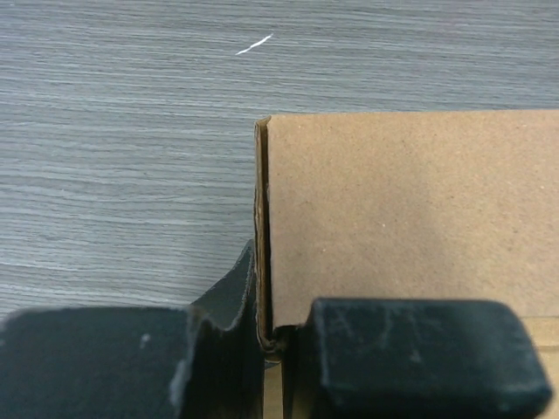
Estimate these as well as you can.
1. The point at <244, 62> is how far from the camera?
The z-distance from the camera to the point at <244, 62> is 19.6 centimetres.
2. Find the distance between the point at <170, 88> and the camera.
As far as I can tell, the point at <170, 88> is 19.1 centimetres from the camera.
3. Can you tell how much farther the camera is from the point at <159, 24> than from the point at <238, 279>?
Measured from the camera, the point at <159, 24> sits behind the point at <238, 279> by 10.5 centimetres.
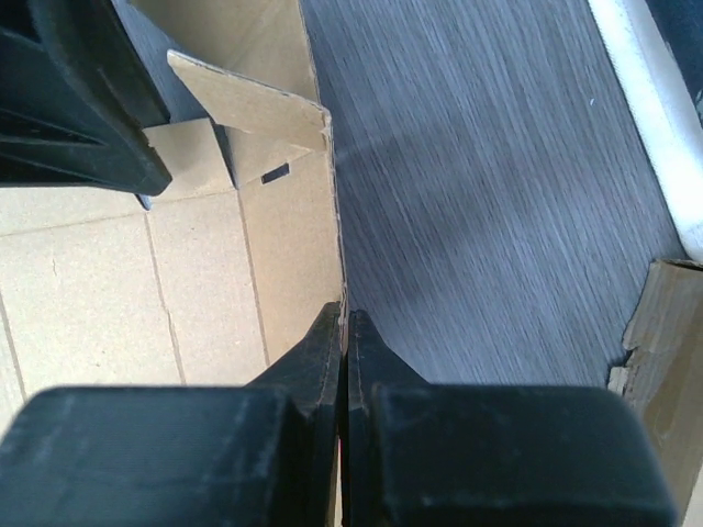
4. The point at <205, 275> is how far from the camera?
The z-distance from the camera to the point at <205, 275> is 22.0 centimetres.
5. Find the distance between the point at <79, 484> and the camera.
As far as I can tell, the point at <79, 484> is 3.0 centimetres from the camera.
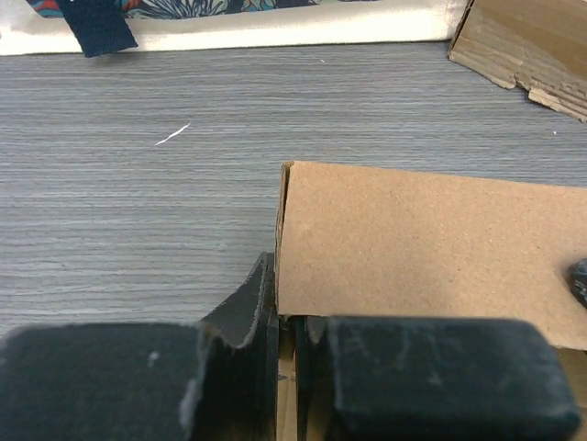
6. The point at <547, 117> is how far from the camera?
The z-distance from the camera to the point at <547, 117> is 22.1 centimetres.
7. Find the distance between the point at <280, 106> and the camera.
As far as I can tell, the point at <280, 106> is 23.2 centimetres from the camera.
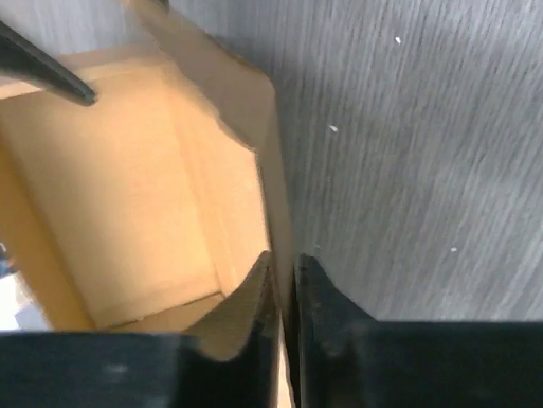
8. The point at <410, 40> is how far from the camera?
The z-distance from the camera to the point at <410, 40> is 15.7 centimetres.
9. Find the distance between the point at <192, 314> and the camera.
As far as I can tell, the point at <192, 314> is 29.6 centimetres from the camera.
